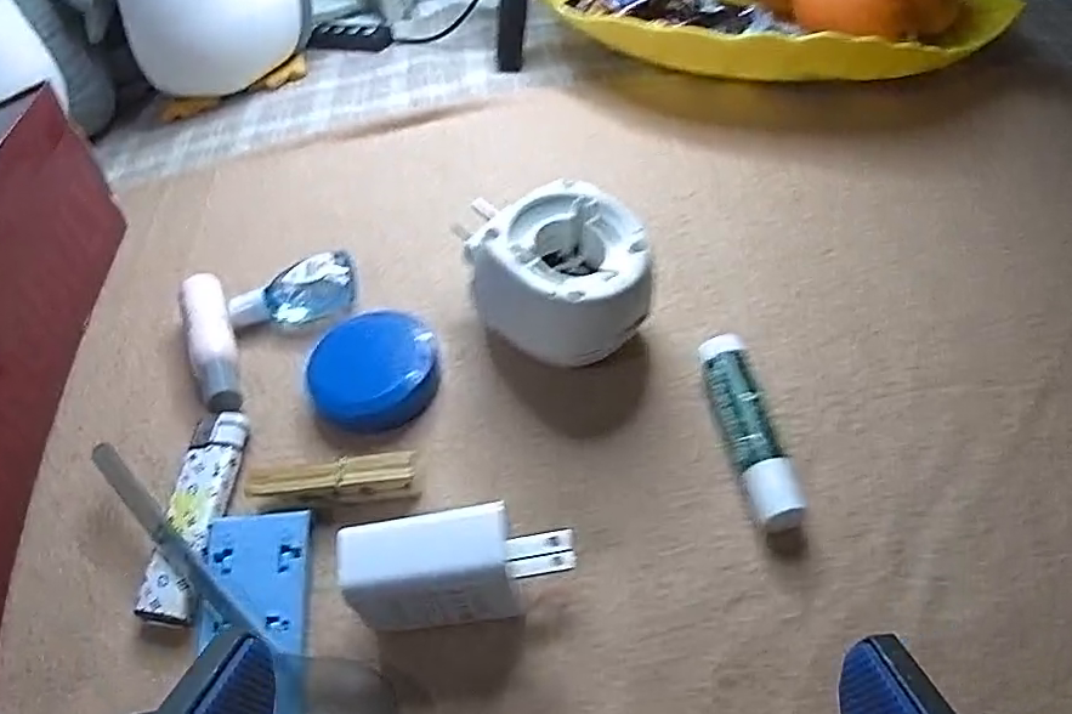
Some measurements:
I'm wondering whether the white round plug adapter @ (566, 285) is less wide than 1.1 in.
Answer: No
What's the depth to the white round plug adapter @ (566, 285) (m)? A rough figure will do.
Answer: It's roughly 0.24 m from the lens.
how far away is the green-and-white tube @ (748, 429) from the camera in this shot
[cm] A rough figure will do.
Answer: Approximately 24 cm.
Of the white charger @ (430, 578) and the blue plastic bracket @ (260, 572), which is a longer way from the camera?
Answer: The blue plastic bracket is deeper.
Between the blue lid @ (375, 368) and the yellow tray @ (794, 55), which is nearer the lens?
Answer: The blue lid is closer.
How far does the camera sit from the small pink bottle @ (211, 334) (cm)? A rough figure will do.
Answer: 28 cm, roughly.
